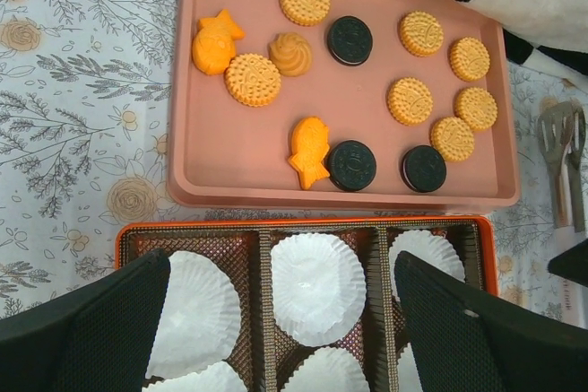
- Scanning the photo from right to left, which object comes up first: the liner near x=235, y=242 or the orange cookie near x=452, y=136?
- the orange cookie
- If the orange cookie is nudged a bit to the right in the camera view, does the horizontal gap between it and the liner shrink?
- no
